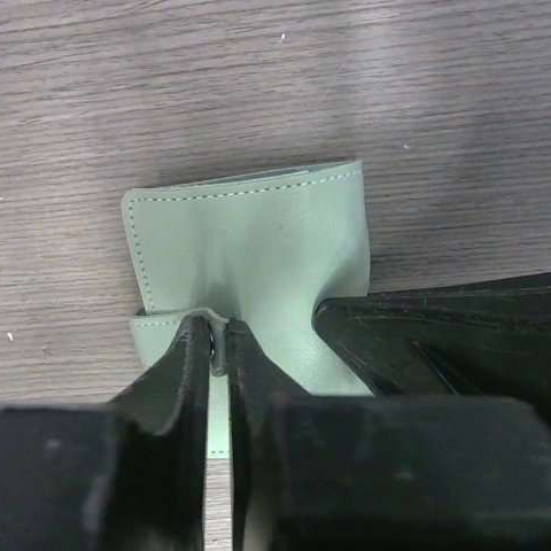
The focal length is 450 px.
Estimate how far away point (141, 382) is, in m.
0.092
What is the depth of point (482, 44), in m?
0.137
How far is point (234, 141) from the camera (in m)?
0.148
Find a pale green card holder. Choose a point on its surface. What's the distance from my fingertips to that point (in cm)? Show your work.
Where the fingertips would meet: pixel (217, 333), depth ≈ 14.9 cm
Pale green card holder: pixel (253, 247), depth ≈ 14.5 cm
Forward = object depth - fingertip depth = 14.5 - 14.9 = -0.4 cm
Right of the fingertips ≈ 1.2 cm
Down from the fingertips ≈ -2.8 cm
Straight-line distance = √(forward² + right² + down²) = √((-0.4)² + 1.2² + (-2.8)²) = 3.1 cm
